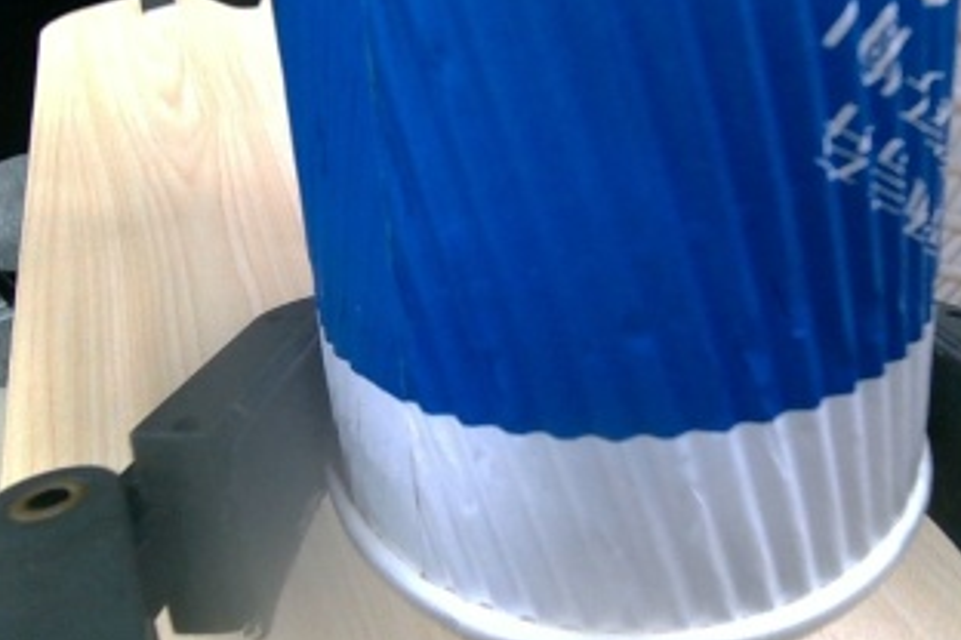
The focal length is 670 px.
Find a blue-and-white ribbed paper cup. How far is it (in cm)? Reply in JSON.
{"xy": [620, 106], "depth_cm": 4.8}
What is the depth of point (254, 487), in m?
0.066
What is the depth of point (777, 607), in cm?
6.4
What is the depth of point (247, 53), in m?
0.370
